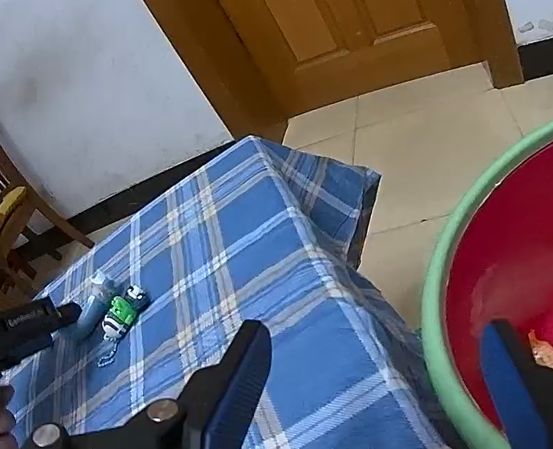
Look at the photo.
Input: How distant is the surface at (275, 114) from the surface at (446, 7)? [centimetres]
Output: 74 centimetres
Input: Depth of the green-rimmed red bin at (512, 167) from the viewer? [centimetres]
Output: 24 centimetres
Input: Tell me by how much the surface at (385, 105) is farther from the camera than the surface at (535, 183). [centimetres]
Output: 115 centimetres
